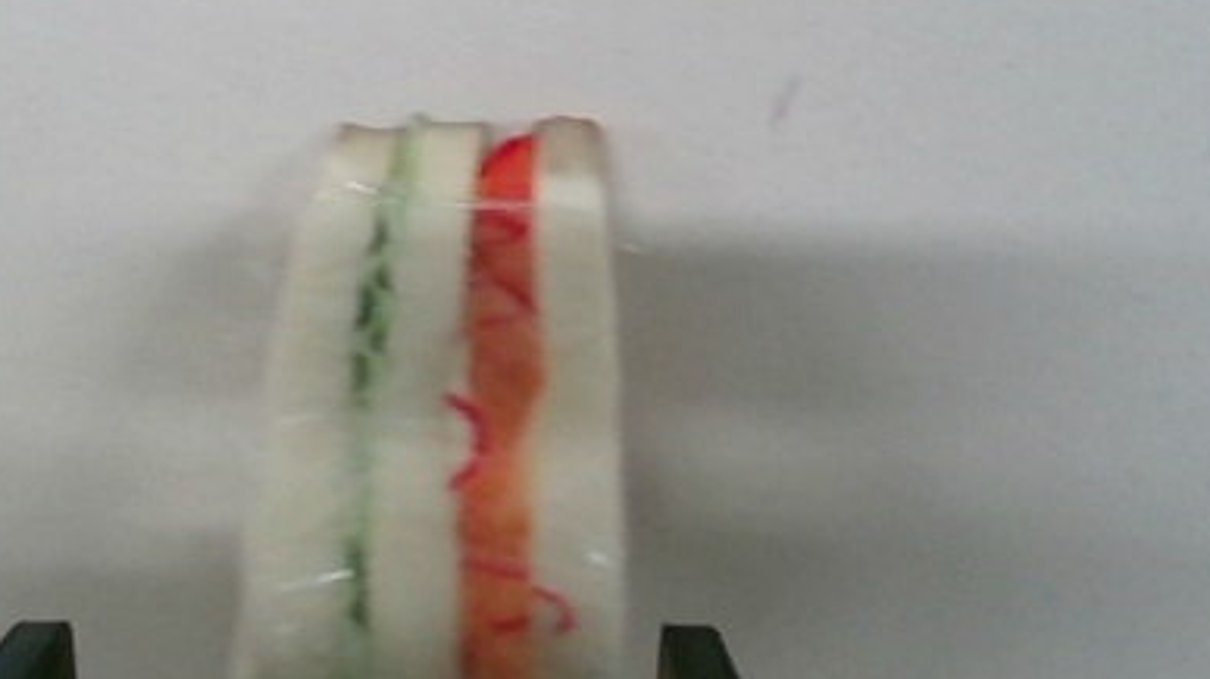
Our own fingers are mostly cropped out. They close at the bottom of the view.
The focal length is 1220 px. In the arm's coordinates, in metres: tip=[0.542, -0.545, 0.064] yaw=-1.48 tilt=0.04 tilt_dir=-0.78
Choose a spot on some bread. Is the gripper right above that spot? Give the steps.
Bread: at (442, 542)
Where the gripper would land: (374, 661)
Gap right in the picture ~ 0.010 m
Gap up in the picture ~ 0.018 m
Picture right, in the arm's axes = (cos(yaw), sin(yaw)) = (cos(-1.48), sin(-1.48)) = (0.091, -0.996)
Picture up, in the arm's axes = (-sin(yaw), cos(yaw)) = (0.996, 0.091)
Move = gap right * picture right + gap up * picture up = 0.010 * (0.091, -0.996) + 0.018 * (0.996, 0.091) = (0.019, -0.008) m
New position = tip + move = (0.542, -0.545) + (0.019, -0.008) = (0.561, -0.553) m
Length of the move = sqrt(0.019**2 + (-0.008)**2) = 0.021 m
Lined up (within 0.02 m)? 0.021 >= 0.02, so no
